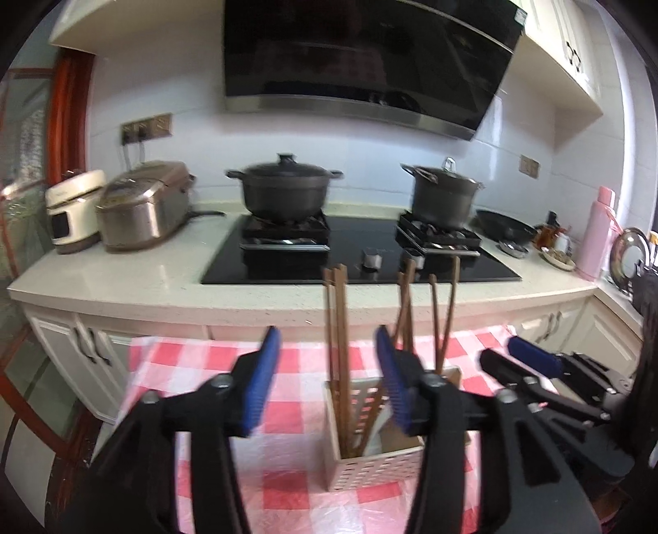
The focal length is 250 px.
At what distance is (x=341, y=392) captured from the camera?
0.209 meters

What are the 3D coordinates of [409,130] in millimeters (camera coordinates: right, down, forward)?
(314, -536, 833)

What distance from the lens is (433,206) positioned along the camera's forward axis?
0.637 meters

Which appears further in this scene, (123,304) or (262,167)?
(262,167)

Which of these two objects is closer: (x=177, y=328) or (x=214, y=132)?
(x=177, y=328)

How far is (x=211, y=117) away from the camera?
2.355 ft

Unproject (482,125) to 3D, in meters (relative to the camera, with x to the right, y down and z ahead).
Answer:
(0.681, -0.641, 0.832)

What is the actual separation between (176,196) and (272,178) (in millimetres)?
327

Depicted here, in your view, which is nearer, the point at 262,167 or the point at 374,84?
the point at 262,167

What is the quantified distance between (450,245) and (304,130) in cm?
61.6

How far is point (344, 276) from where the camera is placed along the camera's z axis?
8.36 inches

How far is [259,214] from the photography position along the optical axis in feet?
1.912

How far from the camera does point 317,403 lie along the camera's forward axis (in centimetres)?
34.7

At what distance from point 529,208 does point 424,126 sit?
0.847 meters

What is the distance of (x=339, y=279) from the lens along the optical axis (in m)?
0.211

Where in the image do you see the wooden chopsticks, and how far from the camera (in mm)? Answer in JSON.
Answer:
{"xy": [338, 349], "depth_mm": 213}

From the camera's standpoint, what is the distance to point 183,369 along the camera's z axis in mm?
366

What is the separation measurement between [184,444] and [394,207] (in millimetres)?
980
